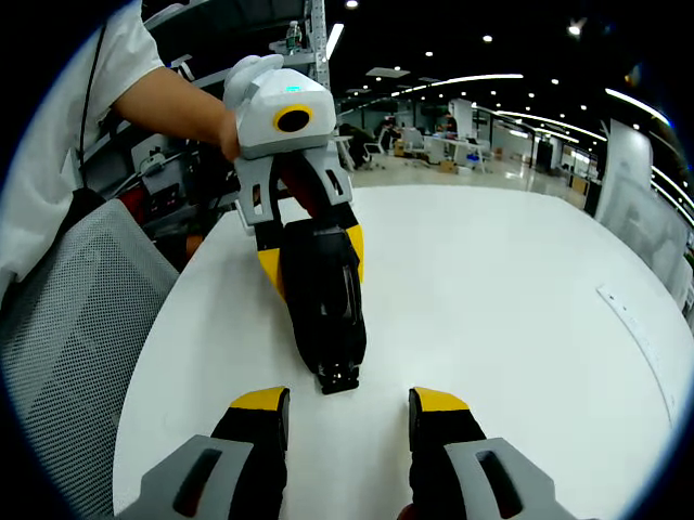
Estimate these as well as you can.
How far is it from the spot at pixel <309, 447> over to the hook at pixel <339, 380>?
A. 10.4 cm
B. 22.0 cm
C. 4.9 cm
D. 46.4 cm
C
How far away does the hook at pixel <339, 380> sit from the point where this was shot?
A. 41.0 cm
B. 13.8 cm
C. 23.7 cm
B
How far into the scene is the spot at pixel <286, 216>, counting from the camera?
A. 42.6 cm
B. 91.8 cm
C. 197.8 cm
A
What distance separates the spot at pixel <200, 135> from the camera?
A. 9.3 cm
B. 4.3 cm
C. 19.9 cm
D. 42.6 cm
C
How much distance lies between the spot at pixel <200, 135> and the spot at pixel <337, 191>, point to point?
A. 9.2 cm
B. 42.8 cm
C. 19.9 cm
C
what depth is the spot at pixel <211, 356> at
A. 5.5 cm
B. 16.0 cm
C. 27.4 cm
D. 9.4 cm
B
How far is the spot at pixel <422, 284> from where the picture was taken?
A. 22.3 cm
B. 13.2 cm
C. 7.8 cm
A
